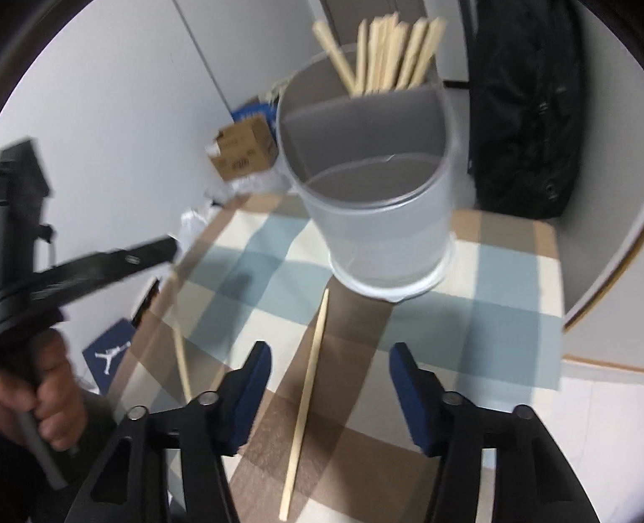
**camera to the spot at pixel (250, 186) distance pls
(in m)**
1.021 m

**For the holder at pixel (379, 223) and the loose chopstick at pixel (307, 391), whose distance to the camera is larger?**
the loose chopstick

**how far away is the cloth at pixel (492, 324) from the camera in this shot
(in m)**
0.159 m

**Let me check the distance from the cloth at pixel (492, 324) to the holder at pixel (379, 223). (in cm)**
12.1 cm

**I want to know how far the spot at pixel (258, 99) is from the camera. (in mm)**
1256 mm

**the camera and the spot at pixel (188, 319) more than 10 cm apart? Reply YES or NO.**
YES

